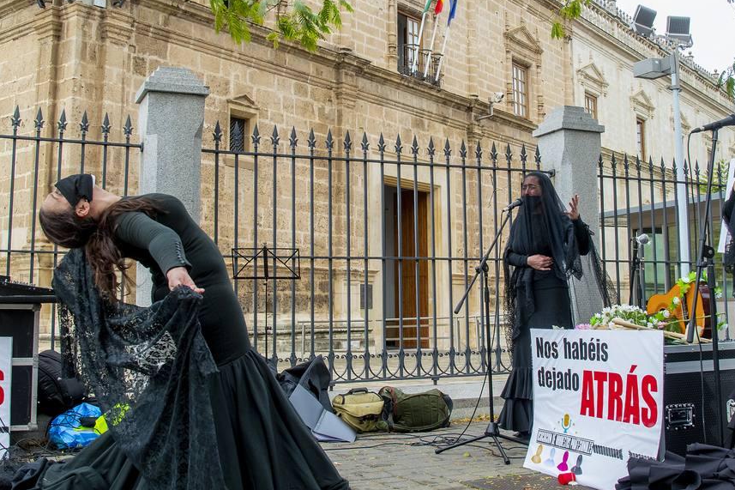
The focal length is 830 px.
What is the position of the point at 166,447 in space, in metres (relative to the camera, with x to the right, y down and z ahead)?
(-0.80, 0.81, 3.38)

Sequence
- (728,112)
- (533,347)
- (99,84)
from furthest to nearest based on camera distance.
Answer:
1. (728,112)
2. (99,84)
3. (533,347)

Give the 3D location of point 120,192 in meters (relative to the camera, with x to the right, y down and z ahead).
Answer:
(-3.61, -0.77, 12.10)

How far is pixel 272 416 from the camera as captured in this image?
12.1 ft

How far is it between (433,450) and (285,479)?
2.82 metres

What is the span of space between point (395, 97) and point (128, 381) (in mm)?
14559

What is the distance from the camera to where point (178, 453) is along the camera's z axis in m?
3.35

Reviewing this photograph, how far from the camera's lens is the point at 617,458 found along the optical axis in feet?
15.4

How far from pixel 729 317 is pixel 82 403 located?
1017cm

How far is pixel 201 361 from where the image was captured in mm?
3315

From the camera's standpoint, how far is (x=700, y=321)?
20.2 ft

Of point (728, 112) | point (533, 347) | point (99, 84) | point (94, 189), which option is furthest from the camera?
point (728, 112)

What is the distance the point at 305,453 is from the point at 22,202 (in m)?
9.91

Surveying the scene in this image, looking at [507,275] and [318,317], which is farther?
[318,317]

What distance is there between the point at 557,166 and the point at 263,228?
6.83 m

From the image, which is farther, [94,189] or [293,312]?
[293,312]

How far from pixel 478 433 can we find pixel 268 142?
8.55 meters

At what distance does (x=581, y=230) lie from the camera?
6.17m

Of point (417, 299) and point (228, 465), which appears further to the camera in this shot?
point (417, 299)

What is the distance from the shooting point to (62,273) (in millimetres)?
3547

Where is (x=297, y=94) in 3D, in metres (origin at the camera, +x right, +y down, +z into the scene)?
(-1.32, -2.82, 15.42)

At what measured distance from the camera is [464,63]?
19.7 meters

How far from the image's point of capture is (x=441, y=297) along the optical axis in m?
17.1
